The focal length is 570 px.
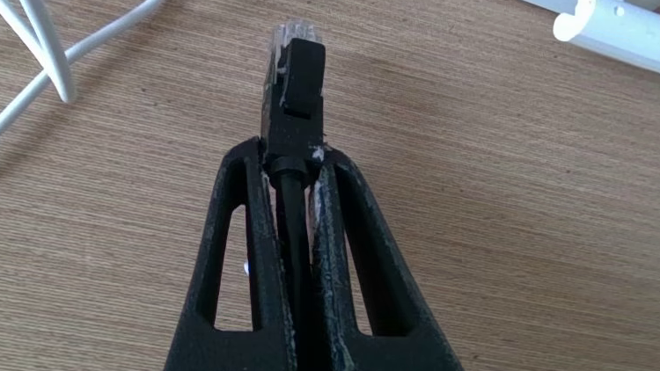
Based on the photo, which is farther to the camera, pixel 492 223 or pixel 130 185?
pixel 492 223

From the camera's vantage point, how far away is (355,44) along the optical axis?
154 millimetres

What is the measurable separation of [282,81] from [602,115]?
10.7 centimetres

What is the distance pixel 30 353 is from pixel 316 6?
0.110m

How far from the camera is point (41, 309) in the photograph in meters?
0.111

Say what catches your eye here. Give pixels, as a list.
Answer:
- ethernet cable (291,90)

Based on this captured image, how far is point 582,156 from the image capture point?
0.557 feet

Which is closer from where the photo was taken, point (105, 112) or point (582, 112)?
point (105, 112)

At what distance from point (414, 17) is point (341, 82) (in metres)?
0.032

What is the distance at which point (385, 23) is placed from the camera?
15.9 cm

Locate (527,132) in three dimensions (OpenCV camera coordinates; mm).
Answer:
(53, -15, 166)

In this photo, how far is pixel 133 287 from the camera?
11.9 centimetres

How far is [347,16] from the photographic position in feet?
0.511

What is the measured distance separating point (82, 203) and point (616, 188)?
0.466ft

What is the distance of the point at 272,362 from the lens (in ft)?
0.245

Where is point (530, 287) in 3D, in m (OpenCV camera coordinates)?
(0.049, 0.026, 0.153)

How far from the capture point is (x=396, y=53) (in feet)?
0.518
